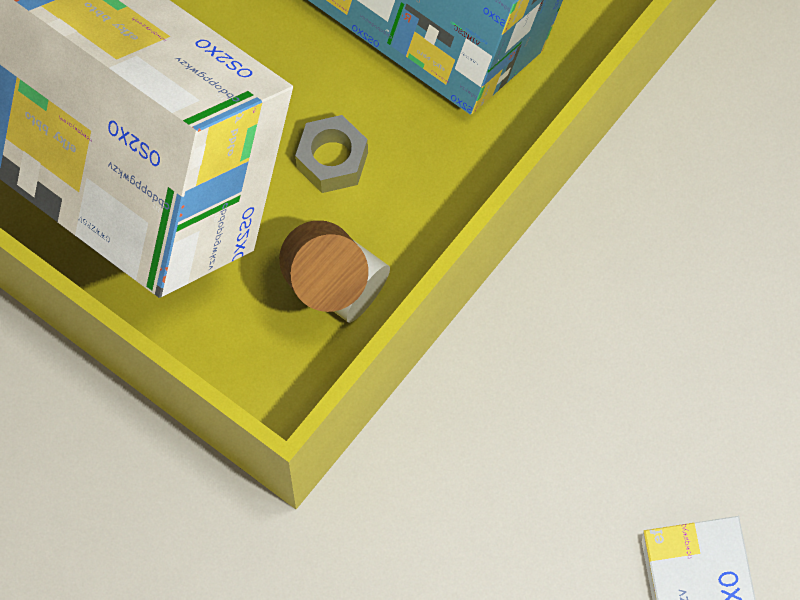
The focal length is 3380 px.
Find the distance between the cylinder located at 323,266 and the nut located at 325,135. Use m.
Roughly 0.11 m in a straight line.
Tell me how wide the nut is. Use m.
Close to 0.04 m.
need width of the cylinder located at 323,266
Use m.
Close to 0.05 m.
